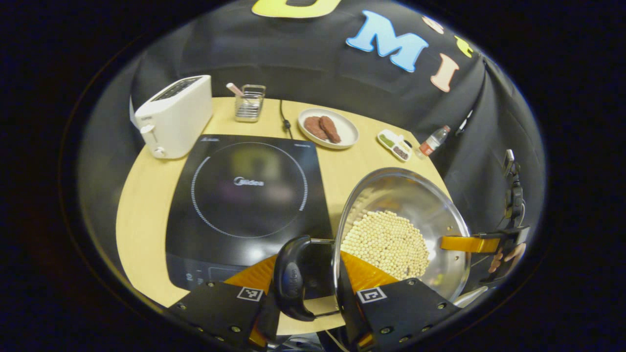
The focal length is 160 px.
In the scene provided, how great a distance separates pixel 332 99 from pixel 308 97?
0.259 ft

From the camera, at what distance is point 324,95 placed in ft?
1.375

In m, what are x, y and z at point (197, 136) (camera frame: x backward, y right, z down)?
(-0.232, -0.223, -0.094)

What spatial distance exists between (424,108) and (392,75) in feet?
0.874

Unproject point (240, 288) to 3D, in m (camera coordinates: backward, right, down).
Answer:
(-0.059, -0.040, 0.069)

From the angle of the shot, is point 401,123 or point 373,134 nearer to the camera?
point 373,134

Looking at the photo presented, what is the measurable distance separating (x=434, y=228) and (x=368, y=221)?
0.497 ft

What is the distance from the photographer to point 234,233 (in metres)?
0.169

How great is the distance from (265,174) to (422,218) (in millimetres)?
289

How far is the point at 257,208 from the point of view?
20.0cm

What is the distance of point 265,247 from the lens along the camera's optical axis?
169 millimetres

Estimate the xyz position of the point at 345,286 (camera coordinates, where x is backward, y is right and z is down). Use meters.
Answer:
(-0.077, 0.021, 0.079)

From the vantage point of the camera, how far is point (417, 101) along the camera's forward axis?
0.454m

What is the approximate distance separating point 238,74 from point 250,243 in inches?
17.88

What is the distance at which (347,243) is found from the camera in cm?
17.9

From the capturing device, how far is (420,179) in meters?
0.209

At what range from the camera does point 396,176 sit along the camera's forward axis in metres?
0.204

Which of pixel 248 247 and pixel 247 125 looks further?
pixel 247 125

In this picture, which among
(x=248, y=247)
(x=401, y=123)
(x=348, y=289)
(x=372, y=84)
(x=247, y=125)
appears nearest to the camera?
(x=348, y=289)

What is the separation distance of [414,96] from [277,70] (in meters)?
0.508

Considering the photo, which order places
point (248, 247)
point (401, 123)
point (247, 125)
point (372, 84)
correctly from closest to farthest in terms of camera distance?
point (248, 247), point (247, 125), point (372, 84), point (401, 123)

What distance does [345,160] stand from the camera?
12.76 inches

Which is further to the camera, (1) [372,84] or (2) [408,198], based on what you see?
(1) [372,84]
